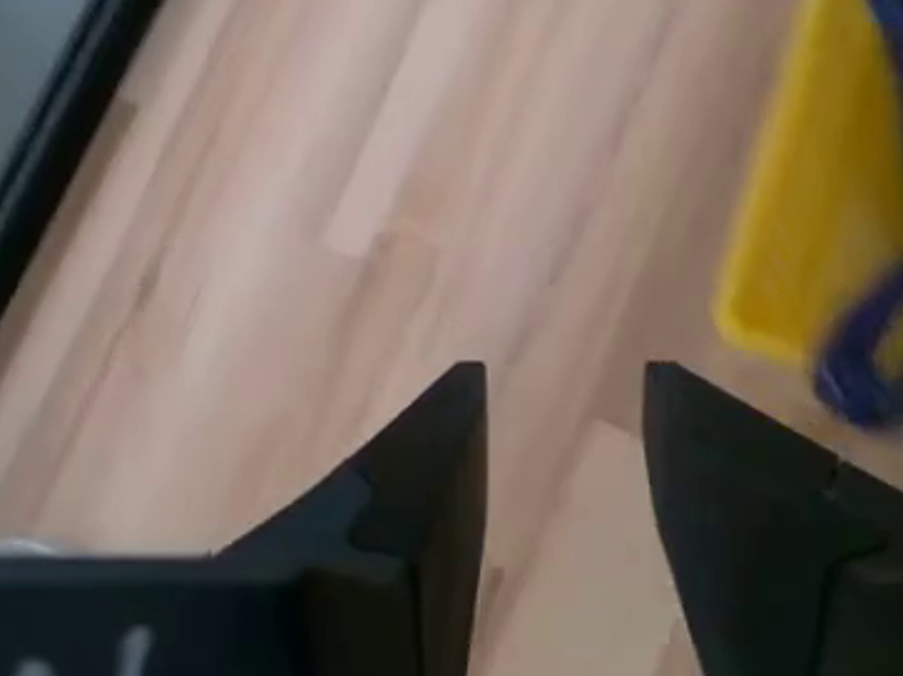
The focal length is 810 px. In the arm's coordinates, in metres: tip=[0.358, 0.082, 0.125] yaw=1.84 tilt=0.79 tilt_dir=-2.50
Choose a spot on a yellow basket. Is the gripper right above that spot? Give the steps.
Yellow basket: pixel (824, 229)
Where the gripper would land: (698, 495)
Offset right in the picture ≈ 0.040 m
Offset up in the picture ≈ 0.055 m
Picture right, in the arm's axes = (cos(yaw), sin(yaw)) = (cos(1.84), sin(1.84)) = (-0.266, 0.964)
Picture up, in the arm's axes = (-sin(yaw), cos(yaw)) = (-0.964, -0.266)
Move = offset right × picture right + offset up × picture up = 0.040 × (-0.266, 0.964) + 0.055 × (-0.964, -0.266) = (-0.064, 0.024) m
Goal = tip + move = (0.358, 0.082) + (-0.064, 0.024) = (0.294, 0.106) m
Distance to move = √((-0.064)² + 0.024²) = 0.068 m
Lined up (within 0.02 m)? 0.068 ≥ 0.02, so no
